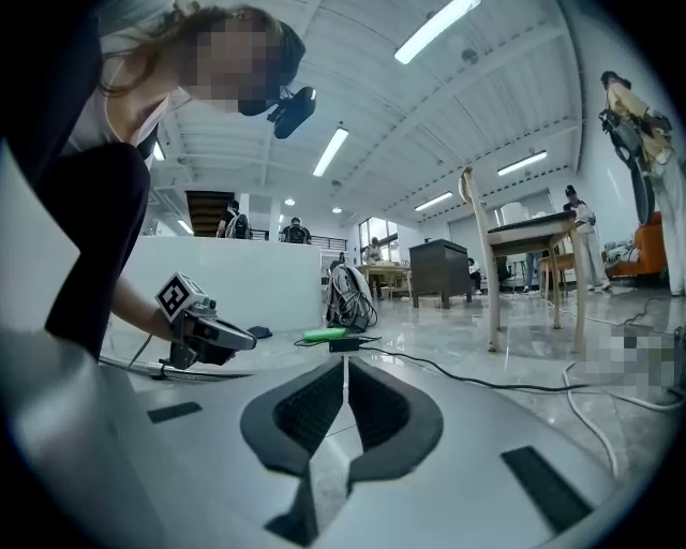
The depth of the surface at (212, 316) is 11in.
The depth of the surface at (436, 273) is 65in.
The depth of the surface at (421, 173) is 127in.
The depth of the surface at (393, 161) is 116in.
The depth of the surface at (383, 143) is 95in.
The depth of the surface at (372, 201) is 178in.
